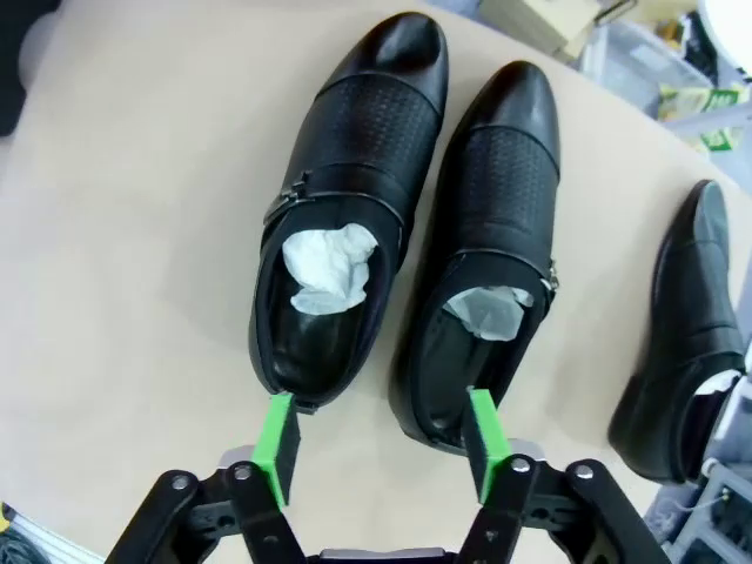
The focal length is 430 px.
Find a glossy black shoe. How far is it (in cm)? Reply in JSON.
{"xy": [491, 222], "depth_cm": 23.0}
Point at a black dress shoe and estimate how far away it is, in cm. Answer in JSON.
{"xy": [369, 129], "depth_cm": 23.1}
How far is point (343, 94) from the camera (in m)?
0.24
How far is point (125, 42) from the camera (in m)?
0.26
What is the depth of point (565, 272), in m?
0.32
